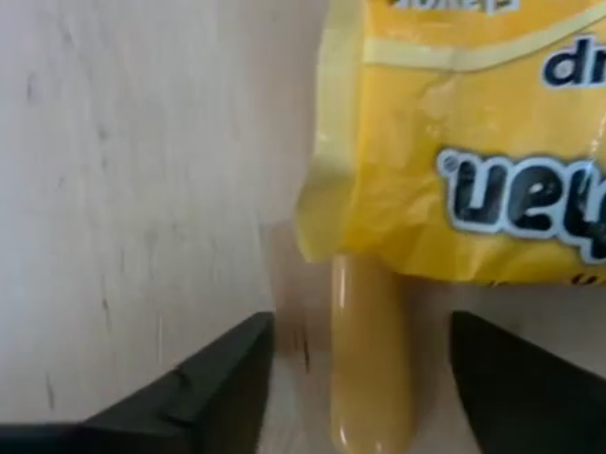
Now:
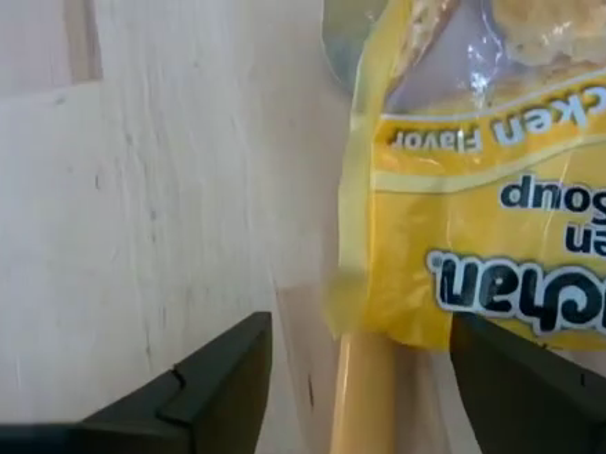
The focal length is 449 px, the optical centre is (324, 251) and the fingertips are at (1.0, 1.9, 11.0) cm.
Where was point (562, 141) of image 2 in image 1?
out of view
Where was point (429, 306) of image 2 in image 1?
[438, 222]
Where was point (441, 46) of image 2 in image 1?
out of view
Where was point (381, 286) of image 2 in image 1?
[372, 192]
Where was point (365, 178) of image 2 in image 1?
[355, 47]
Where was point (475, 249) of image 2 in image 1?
[504, 146]
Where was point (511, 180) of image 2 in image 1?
[560, 47]
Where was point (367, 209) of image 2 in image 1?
[357, 88]
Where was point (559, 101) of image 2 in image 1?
out of view
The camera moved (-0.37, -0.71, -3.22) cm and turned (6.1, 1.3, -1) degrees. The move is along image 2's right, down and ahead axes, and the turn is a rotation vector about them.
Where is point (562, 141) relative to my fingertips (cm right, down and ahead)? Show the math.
Match in image 1: out of view, so can't triangulate
Depth by eye ≈ 10.9 cm
Right of the camera = (x − centre x) × depth ÷ focal length = (562 − 324) × 10.9 ÷ 449 = 5.8 cm
Down from the camera = (y − centre y) × depth ÷ focal length = (141 − 251) × 10.9 ÷ 449 = -2.7 cm
Offset = (right, down, depth) − fingertips = (5.8, -2.7, 10.9) − (1.0, 1.9, 11.0) = (4.8, -4.6, -0.1) cm
Between the fingers? no
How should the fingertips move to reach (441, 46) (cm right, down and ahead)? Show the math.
Match in image 1: out of view, so can't triangulate
Depth by eye ≈ 11.5 cm
Right of the camera = (x − centre x) × depth ÷ focal length = (441 − 324) × 11.5 ÷ 449 = 3.0 cm
Down from the camera = (y − centre y) × depth ÷ focal length = (46 − 251) × 11.5 ÷ 449 = -5.3 cm
Offset = (right, down, depth) − fingertips = (3.0, -5.3, 11.5) − (1.0, 1.9, 11.0) = (2.0, -7.2, 0.5) cm
Between the fingers? no
